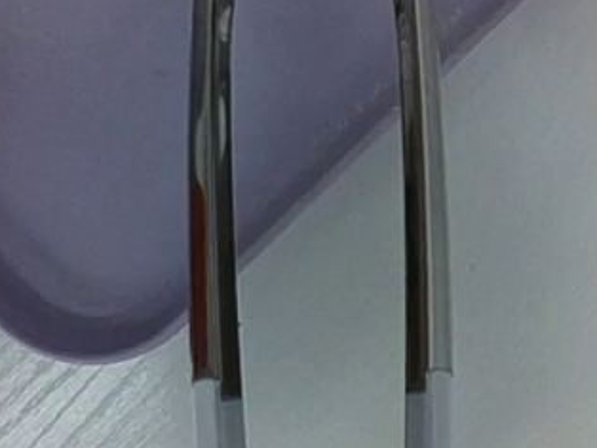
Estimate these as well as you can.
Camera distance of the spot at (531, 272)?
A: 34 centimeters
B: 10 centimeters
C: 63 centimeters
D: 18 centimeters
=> D: 18 centimeters
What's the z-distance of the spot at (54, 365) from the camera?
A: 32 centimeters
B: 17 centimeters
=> B: 17 centimeters
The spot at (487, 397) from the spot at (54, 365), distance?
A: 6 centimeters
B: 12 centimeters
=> B: 12 centimeters
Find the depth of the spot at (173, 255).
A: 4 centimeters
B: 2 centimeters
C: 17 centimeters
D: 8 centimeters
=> C: 17 centimeters
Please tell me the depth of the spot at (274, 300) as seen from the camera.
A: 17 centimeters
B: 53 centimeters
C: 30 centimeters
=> A: 17 centimeters
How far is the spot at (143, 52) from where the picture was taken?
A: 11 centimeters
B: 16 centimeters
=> B: 16 centimeters
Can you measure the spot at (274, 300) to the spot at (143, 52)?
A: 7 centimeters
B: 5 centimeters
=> A: 7 centimeters
